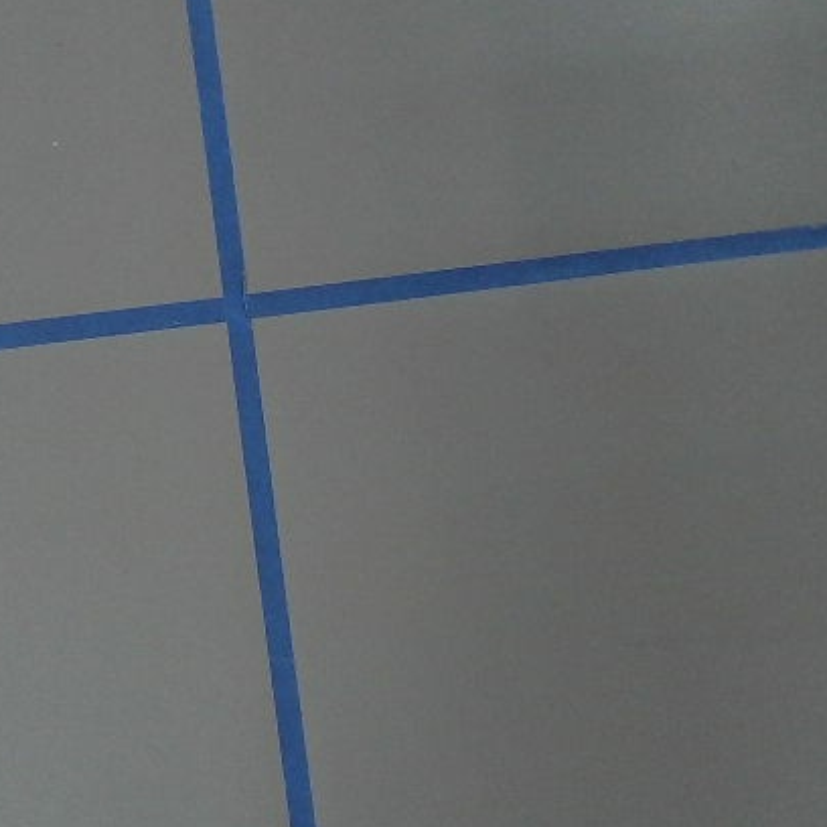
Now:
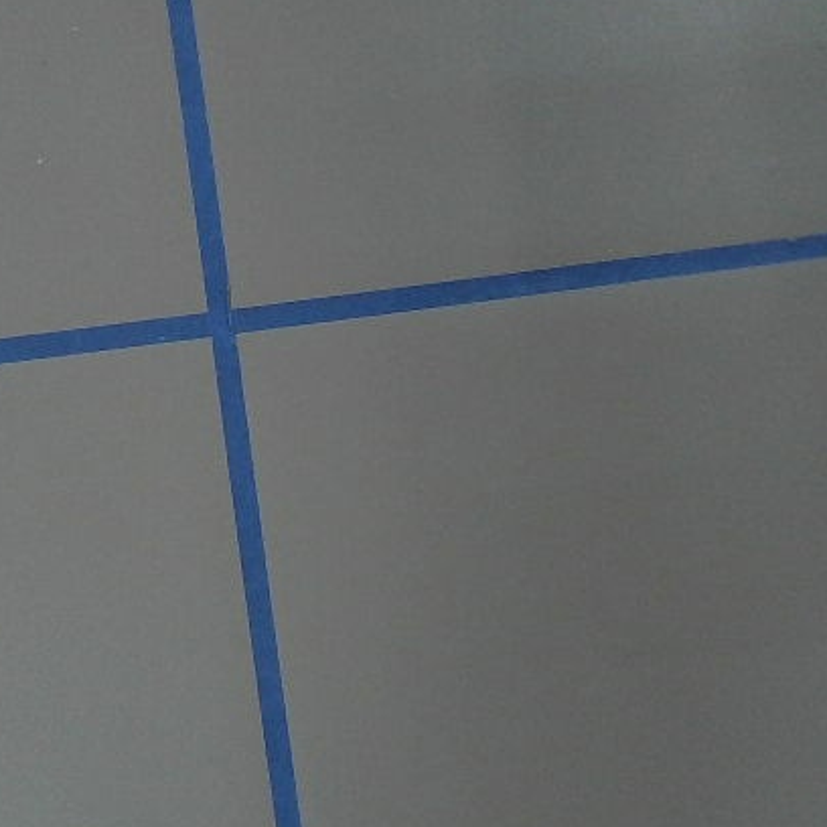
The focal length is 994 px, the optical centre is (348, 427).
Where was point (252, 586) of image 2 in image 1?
[266, 573]
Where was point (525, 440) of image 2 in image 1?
[543, 428]
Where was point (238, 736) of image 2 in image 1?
[251, 724]
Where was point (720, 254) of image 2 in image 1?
[740, 241]
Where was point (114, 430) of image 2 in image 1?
[128, 415]
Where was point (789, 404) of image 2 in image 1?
[809, 393]
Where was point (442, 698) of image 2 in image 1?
[457, 686]
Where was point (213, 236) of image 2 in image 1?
[229, 220]
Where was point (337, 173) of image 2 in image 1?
[354, 157]
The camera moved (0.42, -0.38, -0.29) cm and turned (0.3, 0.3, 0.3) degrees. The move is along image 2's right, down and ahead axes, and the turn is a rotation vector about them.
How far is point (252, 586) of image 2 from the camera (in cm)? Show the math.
Match in image 1: (266, 573)
Lens distortion: small
Without the rotation = (266, 573) rotated by (-0.3, -0.3, -0.3) degrees = (261, 579)
Parallax in x = 261 - 252 = 9 px, too small to triangulate
Estimated depth ≈ 42.2 cm
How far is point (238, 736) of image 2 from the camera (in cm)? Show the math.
Match in image 1: (251, 724)
Lens distortion: small
Without the rotation = (251, 724) rotated by (-0.3, -0.3, -0.3) degrees = (247, 730)
Parallax in x = 247 - 238 = 9 px, too small to triangulate
Estimated depth ≈ 42.2 cm
